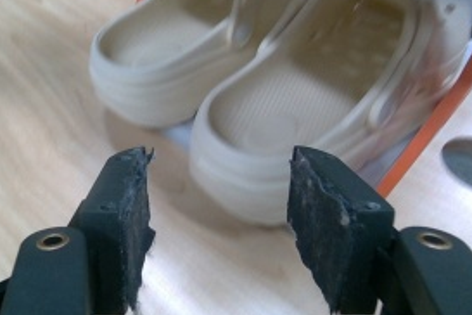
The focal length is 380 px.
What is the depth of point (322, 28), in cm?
24.4
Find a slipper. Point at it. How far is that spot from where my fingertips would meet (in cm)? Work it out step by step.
Where the fingertips would meet: pixel (219, 179), depth ≈ 11.2 cm
Slipper: pixel (353, 68), depth ≈ 23.6 cm
Ahead = object depth - fingertip depth = 23.6 - 11.2 = 12.4 cm
Right of the fingertips ≈ 9.5 cm
Down from the fingertips ≈ -6.2 cm
Total distance = √(ahead² + right² + down²) = √(12.4² + 9.5² + (-6.2)²) = 16.8 cm
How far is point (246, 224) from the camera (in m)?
0.243
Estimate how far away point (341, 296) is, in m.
0.077
